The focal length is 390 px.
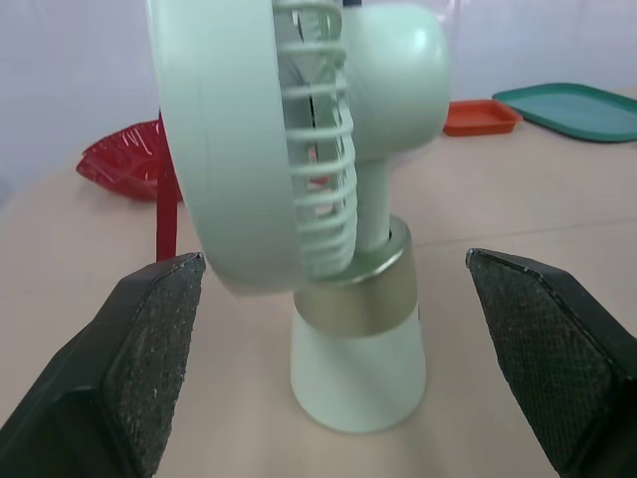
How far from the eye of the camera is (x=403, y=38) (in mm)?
121

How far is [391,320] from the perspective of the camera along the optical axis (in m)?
0.178

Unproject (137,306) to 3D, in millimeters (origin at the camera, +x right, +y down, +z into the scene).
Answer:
(-31, 12, 66)

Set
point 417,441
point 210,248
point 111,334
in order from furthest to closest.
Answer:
point 417,441 → point 210,248 → point 111,334

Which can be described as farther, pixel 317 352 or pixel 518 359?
pixel 317 352

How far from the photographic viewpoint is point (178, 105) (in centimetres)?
7.3

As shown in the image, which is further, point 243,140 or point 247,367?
point 247,367

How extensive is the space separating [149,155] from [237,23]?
507 millimetres

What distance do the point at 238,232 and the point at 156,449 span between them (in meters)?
0.044

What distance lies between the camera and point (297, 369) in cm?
21.3

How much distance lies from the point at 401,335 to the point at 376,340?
0.013 metres

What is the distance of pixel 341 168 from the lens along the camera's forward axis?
0.093 m

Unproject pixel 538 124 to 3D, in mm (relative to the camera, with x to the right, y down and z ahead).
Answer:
(321, -164, 564)

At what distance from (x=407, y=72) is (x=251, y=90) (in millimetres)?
72

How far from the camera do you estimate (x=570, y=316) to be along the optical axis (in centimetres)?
6.5

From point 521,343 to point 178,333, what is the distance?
71 mm

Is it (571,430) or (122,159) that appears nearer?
(571,430)

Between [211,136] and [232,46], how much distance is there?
0.055ft

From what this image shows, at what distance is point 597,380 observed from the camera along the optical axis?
0.060 metres

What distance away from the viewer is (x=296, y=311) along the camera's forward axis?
0.201 metres

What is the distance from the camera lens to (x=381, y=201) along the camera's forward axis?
16.4 centimetres

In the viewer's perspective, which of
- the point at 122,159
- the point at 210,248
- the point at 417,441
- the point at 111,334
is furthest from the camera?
the point at 122,159

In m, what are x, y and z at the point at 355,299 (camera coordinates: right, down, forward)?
(0.016, 0.027, 0.171)
